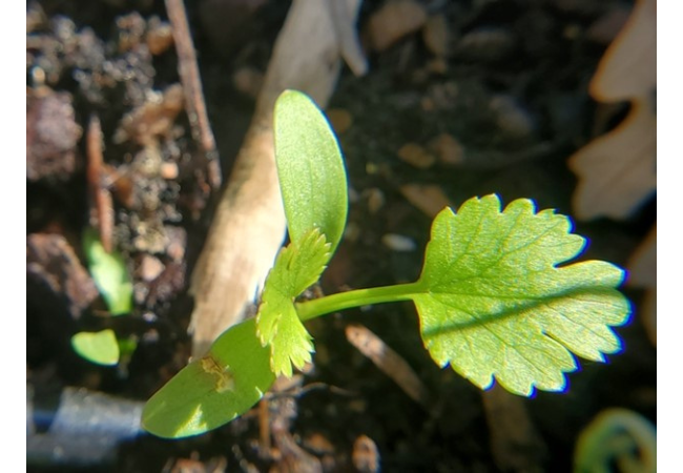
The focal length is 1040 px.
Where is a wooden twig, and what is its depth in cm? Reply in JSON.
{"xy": [99, 185], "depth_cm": 9.5}
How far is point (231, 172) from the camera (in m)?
0.096
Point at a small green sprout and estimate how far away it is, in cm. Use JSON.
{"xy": [453, 296], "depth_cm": 7.7}
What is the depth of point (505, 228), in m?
0.076
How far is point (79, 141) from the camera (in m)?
0.097
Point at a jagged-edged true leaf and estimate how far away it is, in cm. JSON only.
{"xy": [514, 296], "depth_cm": 7.6}
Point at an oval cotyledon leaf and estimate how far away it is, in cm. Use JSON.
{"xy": [212, 386], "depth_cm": 7.7}
